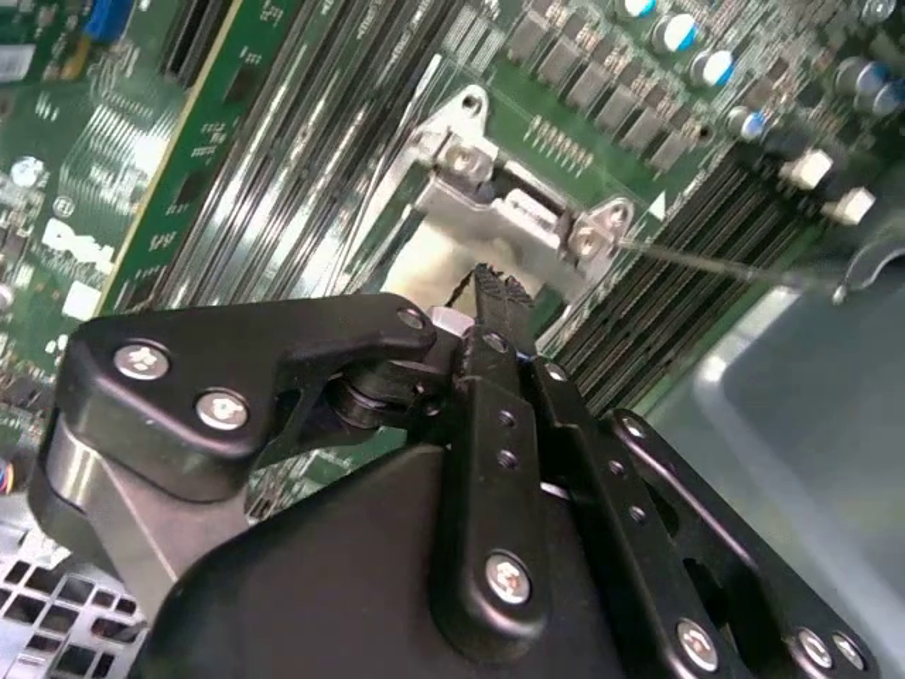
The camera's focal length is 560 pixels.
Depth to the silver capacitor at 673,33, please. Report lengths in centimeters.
14.2 cm.
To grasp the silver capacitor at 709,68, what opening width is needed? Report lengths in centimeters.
1.1 cm.
